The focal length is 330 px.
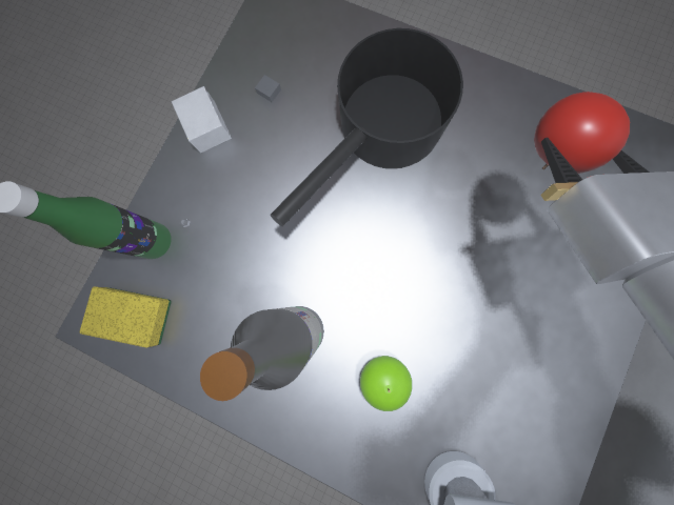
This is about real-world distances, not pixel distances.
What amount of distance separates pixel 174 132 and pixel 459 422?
639mm

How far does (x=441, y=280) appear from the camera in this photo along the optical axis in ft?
1.667

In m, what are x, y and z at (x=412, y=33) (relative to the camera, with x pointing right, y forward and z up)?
(0.105, 0.467, 0.307)

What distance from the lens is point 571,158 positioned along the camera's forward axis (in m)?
0.253

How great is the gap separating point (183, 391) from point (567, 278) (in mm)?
599

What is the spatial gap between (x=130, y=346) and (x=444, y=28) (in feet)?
4.636

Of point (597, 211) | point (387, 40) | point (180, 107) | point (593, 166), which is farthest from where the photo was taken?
point (180, 107)

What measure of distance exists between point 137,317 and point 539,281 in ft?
1.959

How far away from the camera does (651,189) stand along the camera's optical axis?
0.220m

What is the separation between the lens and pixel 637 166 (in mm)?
265

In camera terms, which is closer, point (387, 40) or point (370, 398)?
point (370, 398)

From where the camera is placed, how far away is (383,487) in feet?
1.546

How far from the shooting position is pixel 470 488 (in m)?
0.409

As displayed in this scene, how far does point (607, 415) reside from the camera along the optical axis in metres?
0.471

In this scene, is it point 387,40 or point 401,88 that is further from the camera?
point 401,88

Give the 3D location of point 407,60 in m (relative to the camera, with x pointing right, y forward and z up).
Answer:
(0.109, 0.518, 0.298)

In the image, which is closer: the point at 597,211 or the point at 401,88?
the point at 597,211

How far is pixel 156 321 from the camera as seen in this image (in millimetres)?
491

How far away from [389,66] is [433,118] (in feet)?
0.356

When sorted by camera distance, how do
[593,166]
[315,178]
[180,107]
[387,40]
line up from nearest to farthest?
[593,166] < [315,178] < [387,40] < [180,107]

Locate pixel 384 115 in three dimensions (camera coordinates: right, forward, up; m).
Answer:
(0.078, 0.546, 0.224)

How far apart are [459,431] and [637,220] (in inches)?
15.40

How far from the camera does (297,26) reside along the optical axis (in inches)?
22.85
